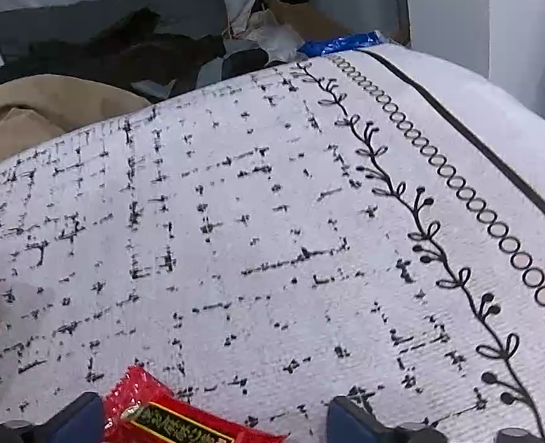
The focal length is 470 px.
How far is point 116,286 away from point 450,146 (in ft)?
0.68

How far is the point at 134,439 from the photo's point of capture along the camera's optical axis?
151mm

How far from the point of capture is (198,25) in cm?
166.9

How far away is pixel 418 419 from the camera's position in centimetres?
15.5

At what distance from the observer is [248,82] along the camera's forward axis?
0.38 m

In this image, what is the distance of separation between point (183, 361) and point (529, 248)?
6.58 inches

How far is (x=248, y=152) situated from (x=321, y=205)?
72 millimetres

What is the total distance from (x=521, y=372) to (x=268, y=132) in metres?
0.22

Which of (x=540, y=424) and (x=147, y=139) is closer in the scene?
(x=540, y=424)

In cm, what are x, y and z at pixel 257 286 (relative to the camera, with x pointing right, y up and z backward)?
(-0.7, -3.0, -21.6)

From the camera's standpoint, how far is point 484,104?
0.30m

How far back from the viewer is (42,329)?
0.22 m

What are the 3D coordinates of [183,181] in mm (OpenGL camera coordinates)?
(-55, 26, -294)

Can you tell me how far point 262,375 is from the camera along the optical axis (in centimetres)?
18.0

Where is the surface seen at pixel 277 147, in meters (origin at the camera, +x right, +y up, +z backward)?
(0.004, 0.047, -0.301)

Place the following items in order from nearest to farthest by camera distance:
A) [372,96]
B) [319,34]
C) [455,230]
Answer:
[455,230]
[372,96]
[319,34]

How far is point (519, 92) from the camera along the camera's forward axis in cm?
70.4

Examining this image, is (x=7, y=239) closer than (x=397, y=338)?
No

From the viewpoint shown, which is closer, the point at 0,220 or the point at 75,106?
the point at 0,220

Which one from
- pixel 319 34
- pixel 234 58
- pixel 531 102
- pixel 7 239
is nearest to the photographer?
pixel 7 239

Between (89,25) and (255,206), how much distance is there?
1.62 metres

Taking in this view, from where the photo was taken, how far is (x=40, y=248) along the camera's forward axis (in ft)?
0.91

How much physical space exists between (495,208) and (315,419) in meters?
0.14
